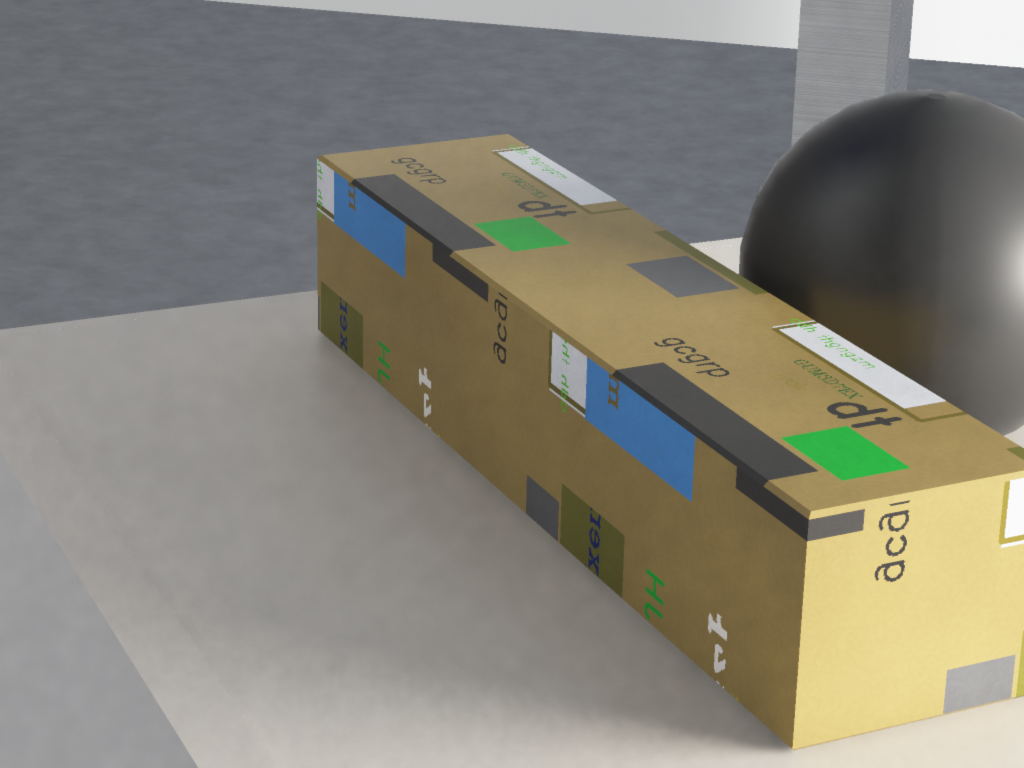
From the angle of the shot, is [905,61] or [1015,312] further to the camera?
[905,61]

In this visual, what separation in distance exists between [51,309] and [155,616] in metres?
3.34

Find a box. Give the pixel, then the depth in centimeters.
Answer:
(685, 435), 38.8 centimeters

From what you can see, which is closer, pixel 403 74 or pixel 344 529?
pixel 344 529

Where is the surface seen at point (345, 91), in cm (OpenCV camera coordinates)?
(-31.4, -55.1, 481.9)

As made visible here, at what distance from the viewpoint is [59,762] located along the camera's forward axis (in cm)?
45.5

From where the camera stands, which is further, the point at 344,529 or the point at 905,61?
the point at 905,61

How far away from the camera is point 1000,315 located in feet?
1.44

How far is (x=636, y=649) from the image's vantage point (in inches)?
15.81

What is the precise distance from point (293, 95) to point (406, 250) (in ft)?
14.29

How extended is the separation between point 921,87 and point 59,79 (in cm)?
165.0

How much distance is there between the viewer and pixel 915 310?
1.435 feet

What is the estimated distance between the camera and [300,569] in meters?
0.42

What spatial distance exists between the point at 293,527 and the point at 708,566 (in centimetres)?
8.6

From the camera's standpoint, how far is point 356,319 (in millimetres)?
507

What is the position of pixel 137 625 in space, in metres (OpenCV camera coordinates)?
(-0.059, 0.038, 0.404)

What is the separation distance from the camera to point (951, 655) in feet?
1.25

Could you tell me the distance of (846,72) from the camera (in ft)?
12.37
